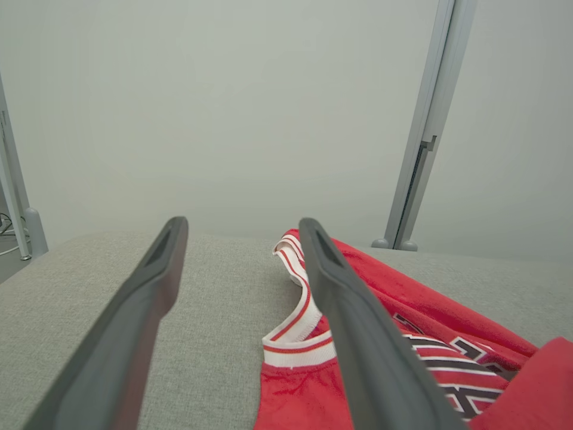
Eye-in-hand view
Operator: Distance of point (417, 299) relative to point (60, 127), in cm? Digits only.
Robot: 81.5
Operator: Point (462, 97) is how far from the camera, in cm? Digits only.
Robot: 63.3
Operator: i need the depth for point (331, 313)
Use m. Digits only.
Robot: 0.079
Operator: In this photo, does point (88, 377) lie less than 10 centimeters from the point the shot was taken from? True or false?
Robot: true
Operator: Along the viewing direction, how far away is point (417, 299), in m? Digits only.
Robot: 0.286
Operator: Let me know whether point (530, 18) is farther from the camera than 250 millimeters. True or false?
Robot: true
